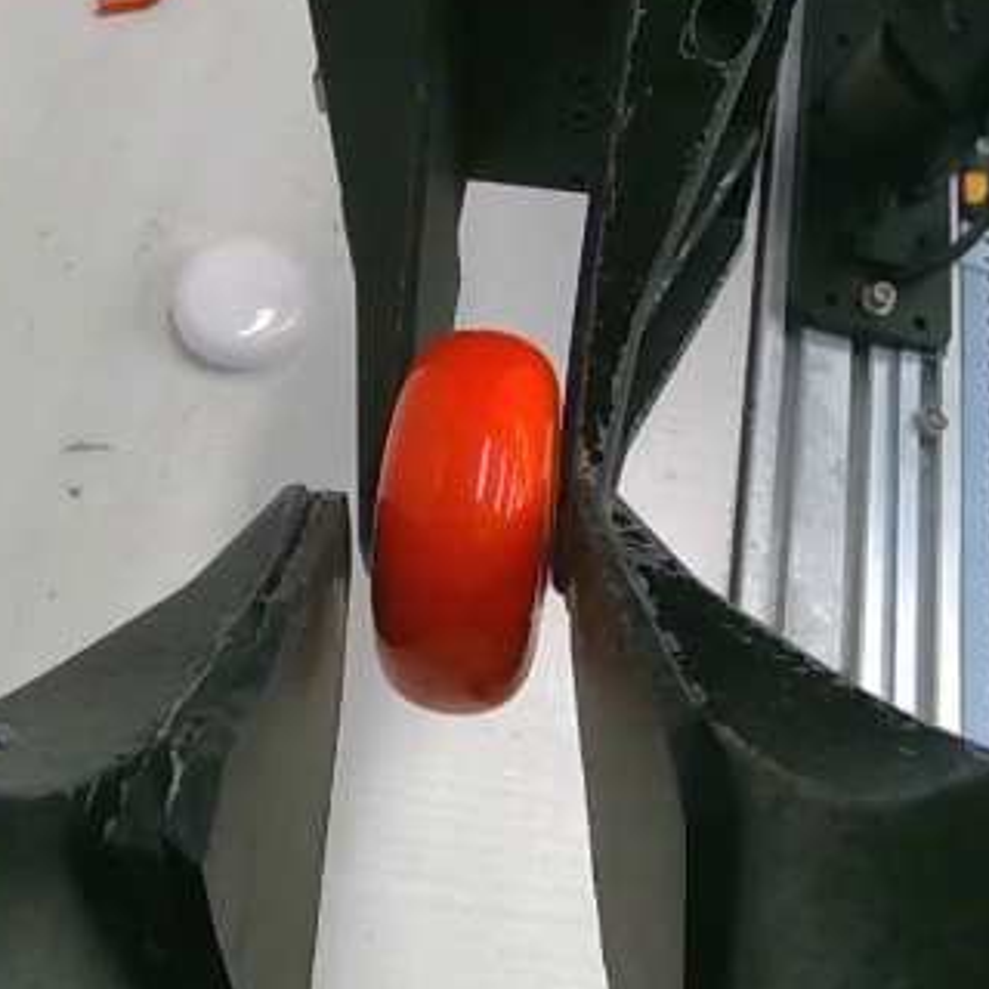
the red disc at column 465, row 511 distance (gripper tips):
0.013 m
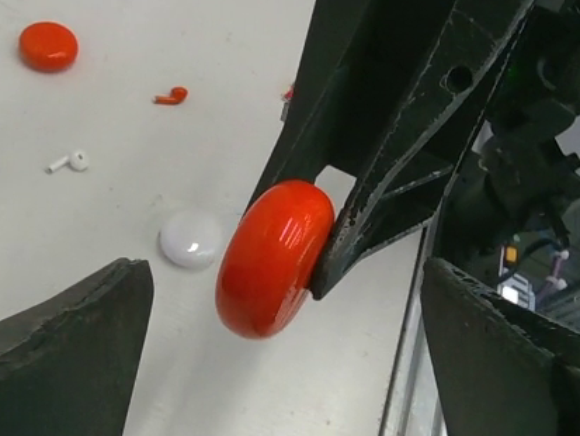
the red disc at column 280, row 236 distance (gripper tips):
0.010 m
